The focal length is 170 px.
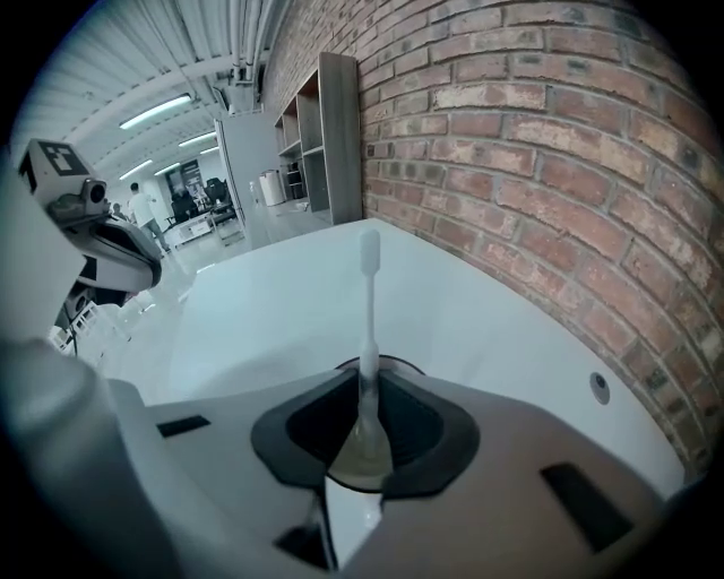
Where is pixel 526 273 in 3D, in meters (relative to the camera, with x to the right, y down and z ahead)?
(0.296, -0.030, 0.249)

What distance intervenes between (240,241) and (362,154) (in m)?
2.75

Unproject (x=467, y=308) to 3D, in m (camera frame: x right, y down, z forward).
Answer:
(0.166, 0.031, 0.258)

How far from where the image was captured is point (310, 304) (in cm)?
27.7

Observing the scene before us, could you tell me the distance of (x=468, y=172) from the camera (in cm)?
26.9

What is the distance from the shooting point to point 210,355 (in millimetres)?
199

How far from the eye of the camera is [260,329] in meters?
0.24

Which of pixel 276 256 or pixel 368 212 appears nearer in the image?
pixel 276 256

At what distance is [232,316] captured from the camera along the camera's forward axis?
25.8cm

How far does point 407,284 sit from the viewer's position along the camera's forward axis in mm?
308

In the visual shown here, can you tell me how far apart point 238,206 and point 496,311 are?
1.88 m

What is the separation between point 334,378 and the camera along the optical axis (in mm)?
91

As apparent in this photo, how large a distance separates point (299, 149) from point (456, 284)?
1.05m

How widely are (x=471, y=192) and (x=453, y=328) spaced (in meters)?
0.27

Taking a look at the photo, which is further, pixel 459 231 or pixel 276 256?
pixel 276 256

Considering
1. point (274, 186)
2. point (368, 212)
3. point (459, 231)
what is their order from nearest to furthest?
point (459, 231) → point (368, 212) → point (274, 186)

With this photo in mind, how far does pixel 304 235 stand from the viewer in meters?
0.49
